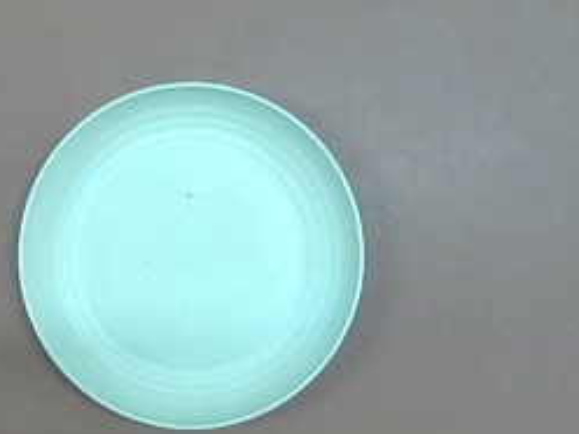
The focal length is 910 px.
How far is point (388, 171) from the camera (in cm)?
60.3
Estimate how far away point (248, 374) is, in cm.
60.9
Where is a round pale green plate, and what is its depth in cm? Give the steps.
Location: (194, 255)
Endpoints: (68, 134), (314, 380)
Apparent size = sqrt((314 - 68)^2 + (380 - 134)^2) = 348 px
True size ≈ 22.7 cm
Distance = focal length * true size / apparent size = 910 * 22.7 / 348 = 59.4 cm
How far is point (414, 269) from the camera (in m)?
0.61
